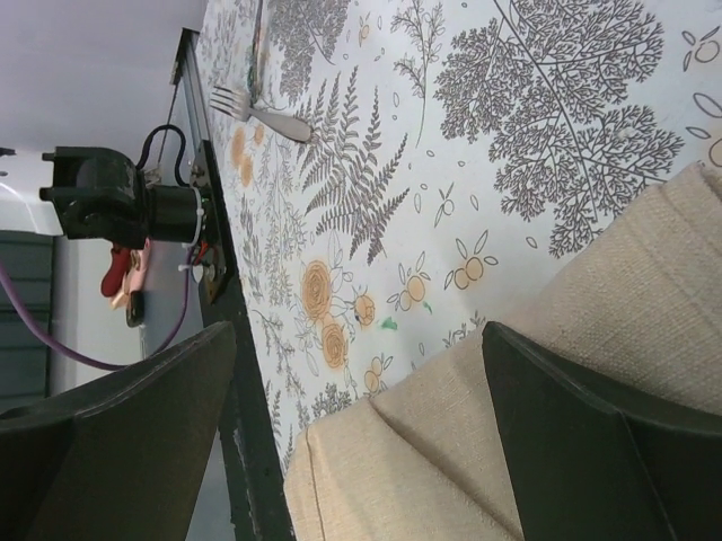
Query: the depth at the surface at 247,182?
(a) 40.7 cm
(b) 156.0 cm
(c) 79.7 cm
Result: a
Query: Range to the surface at 75,78?
(a) 118.3 cm
(b) 63.5 cm
Result: b
Query: How far off is the surface at 96,281 from the surface at 25,106?
(a) 198.8 cm
(b) 116.6 cm
(c) 40.1 cm
(d) 68.4 cm
Result: a
Query: Can you tell how far the surface at 96,281 is from the camera?
(a) 356.6 cm
(b) 158.3 cm
(c) 237.6 cm
Result: c
Query: How far off is the surface at 49,463 from whoever took this picture?
(a) 3.5 cm
(b) 10.8 cm
(c) 6.1 cm
Result: c
Query: Please determine how far apart the surface at 56,103 and the surface at 247,182 are.
(a) 92.1 cm
(b) 11.8 cm
(c) 23.4 cm
(d) 46.5 cm
Result: d
